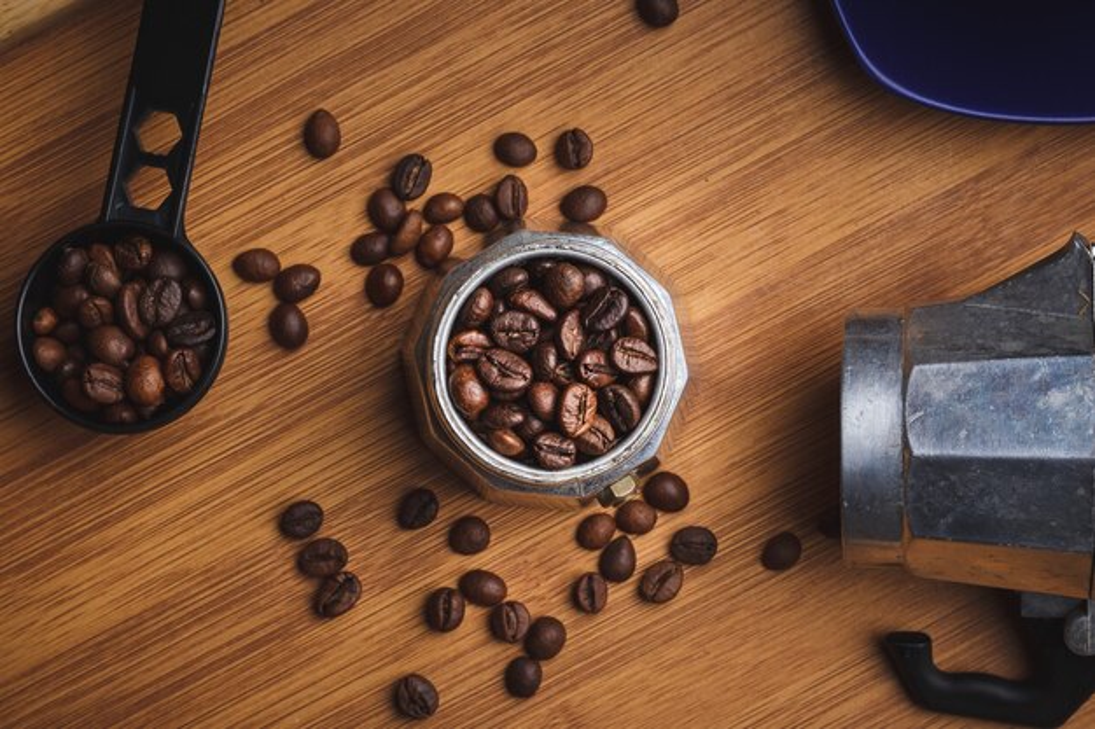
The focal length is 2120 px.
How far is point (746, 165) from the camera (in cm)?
52.7
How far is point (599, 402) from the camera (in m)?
0.49
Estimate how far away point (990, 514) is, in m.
0.48
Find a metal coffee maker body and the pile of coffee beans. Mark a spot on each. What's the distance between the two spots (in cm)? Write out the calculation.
Metal coffee maker body: pixel (469, 444), depth ≈ 48.3 cm
Pile of coffee beans: pixel (125, 329), depth ≈ 50.4 cm
Gap in the image plane ≈ 8.7 cm
Depth gap = 50.4 − 48.3 = 2.1 cm
Total distance = √(gap in the image plane² + depth gap²) = √(8.7² + 2.1²) = 8.9 cm
